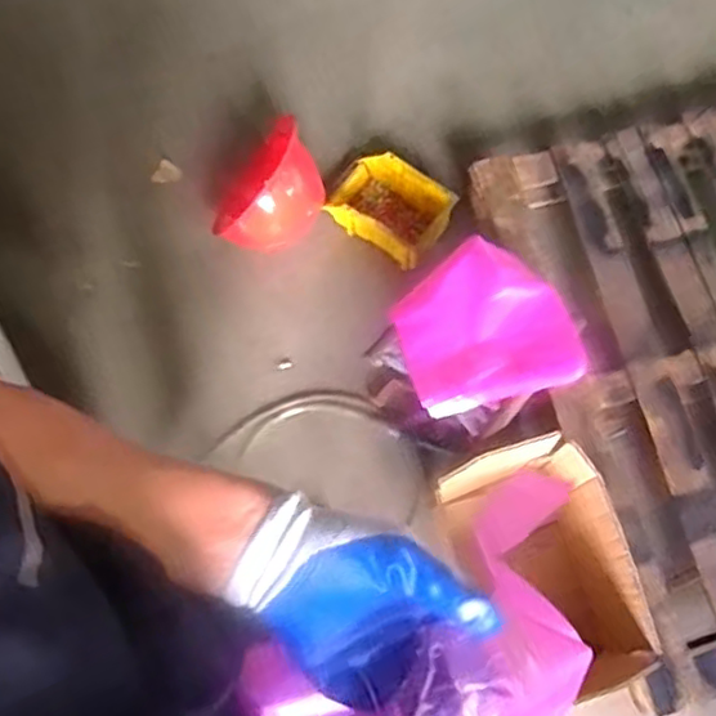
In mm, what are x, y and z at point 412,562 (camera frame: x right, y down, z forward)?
(30, 110, 427)

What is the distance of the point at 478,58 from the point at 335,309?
29.44 inches

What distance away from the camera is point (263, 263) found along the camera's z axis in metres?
1.62

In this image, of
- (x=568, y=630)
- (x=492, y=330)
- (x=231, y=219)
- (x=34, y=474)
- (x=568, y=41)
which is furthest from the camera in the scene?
(x=568, y=41)

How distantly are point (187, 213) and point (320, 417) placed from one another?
581mm

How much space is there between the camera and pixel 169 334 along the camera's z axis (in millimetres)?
1611

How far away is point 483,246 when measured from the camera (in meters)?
1.29

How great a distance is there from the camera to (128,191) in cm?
175.3

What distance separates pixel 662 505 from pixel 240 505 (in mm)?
1138

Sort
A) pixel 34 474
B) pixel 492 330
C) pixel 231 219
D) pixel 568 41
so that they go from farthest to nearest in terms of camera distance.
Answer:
pixel 568 41 > pixel 231 219 > pixel 492 330 > pixel 34 474

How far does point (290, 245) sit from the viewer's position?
158.7cm

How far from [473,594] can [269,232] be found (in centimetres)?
118.9

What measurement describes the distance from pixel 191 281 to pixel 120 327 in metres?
0.17

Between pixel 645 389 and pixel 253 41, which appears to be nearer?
pixel 645 389

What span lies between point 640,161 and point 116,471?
4.439 ft

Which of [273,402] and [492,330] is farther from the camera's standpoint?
[273,402]

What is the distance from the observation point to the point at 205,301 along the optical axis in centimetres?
162.3

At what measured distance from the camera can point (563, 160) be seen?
152.1 centimetres

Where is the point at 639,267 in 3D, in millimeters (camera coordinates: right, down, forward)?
(533, -173, 1439)

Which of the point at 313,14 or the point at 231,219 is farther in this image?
the point at 313,14

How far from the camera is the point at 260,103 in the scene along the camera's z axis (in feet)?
6.16

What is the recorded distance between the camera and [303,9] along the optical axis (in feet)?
6.22

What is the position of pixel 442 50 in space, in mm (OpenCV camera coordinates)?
(206, -750, 1845)
